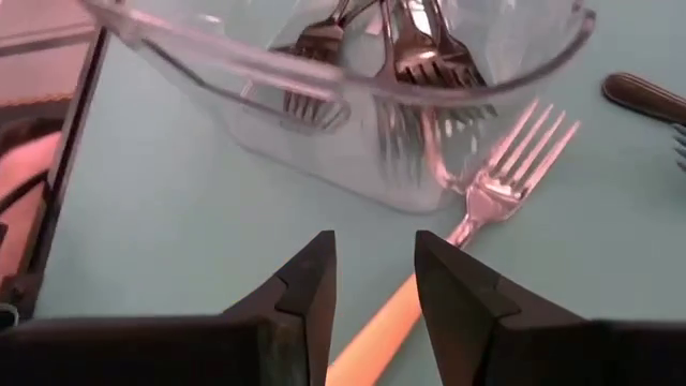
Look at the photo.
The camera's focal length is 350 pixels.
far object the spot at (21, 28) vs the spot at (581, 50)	The spot at (21, 28).
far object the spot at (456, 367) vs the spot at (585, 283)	The spot at (585, 283).
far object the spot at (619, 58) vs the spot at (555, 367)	The spot at (619, 58).
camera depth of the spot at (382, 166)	18.2 cm.
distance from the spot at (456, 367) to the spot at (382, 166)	11.7 cm.
